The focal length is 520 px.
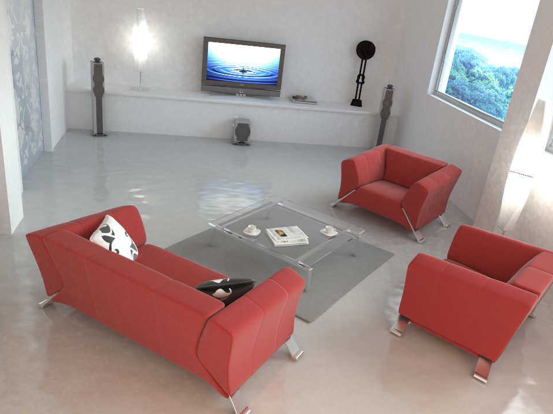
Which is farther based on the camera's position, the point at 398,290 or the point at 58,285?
the point at 398,290

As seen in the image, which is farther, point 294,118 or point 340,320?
point 294,118

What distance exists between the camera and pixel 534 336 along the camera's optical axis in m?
4.38

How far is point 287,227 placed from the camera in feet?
16.6

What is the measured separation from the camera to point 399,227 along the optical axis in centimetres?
616

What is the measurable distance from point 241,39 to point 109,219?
5.64 metres

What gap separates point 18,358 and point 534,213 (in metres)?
5.02

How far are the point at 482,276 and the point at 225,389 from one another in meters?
2.03

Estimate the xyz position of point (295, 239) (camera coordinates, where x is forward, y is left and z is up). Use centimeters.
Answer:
(485, -18, -30)

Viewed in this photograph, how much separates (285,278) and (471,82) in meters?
4.91

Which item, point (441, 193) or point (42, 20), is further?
point (42, 20)

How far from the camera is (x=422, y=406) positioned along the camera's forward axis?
3.47m

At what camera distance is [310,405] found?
11.1ft

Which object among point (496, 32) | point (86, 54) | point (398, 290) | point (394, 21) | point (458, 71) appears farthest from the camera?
point (394, 21)

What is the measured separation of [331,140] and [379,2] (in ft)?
8.08

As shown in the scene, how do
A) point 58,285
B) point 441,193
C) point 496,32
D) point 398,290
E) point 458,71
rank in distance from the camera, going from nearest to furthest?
point 58,285
point 398,290
point 441,193
point 496,32
point 458,71

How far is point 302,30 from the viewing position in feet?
28.8

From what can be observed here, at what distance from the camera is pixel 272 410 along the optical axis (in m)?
3.30

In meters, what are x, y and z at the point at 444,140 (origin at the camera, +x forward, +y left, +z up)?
(7.43, -2.43, 0.96)

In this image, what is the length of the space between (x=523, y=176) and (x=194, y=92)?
5.54m

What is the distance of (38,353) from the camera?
3.54 m

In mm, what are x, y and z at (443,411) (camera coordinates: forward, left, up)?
(3447, -1125, -1383)

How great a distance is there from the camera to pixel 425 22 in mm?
8180
